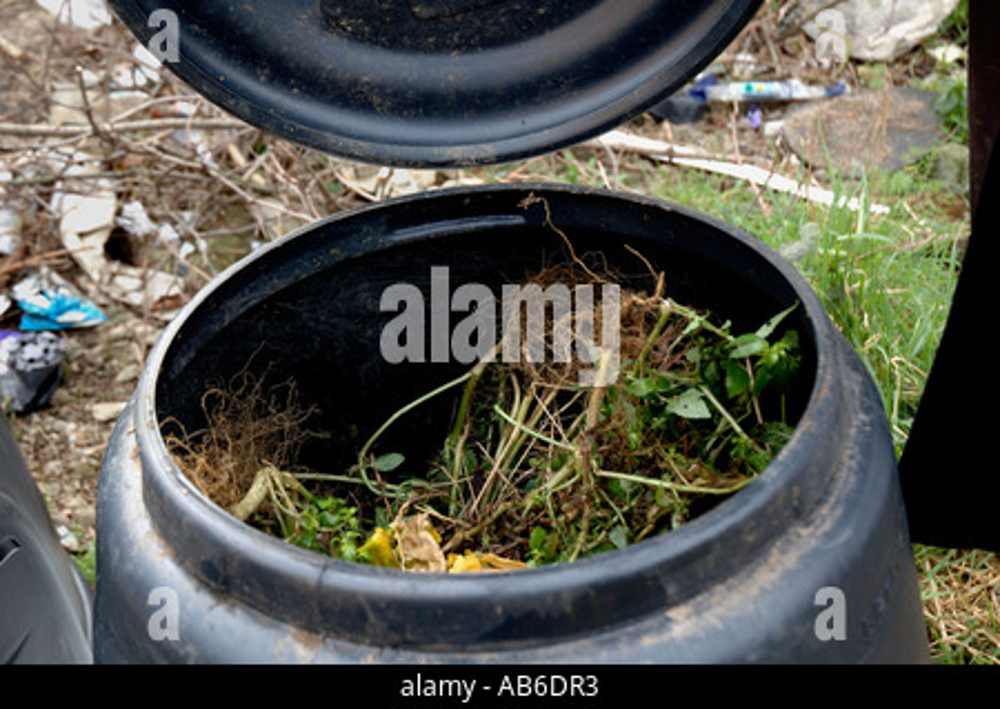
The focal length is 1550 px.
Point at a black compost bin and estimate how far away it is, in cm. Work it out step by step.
Location: (503, 614)
Endpoints: (110, 447), (896, 494)
Size in the image = √((896 − 110)² + (494 − 447)²) = 787 px
Physical size ≈ 65.0 cm
Depth = focal length × physical size ÷ size in the image = 1550 × 65.0 ÷ 787 = 128.0 cm
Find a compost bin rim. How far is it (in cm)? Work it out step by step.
Location: (474, 585)
Endpoints: (147, 492), (834, 412)
Size in the image = √((834 − 147)² + (492 − 412)²) = 692 px
Physical size ≈ 54.0 cm
Depth = focal length × physical size ÷ size in the image = 1550 × 54.0 ÷ 692 = 121.0 cm
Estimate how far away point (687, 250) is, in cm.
157.6
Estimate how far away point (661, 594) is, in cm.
119.7
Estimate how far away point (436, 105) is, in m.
1.634
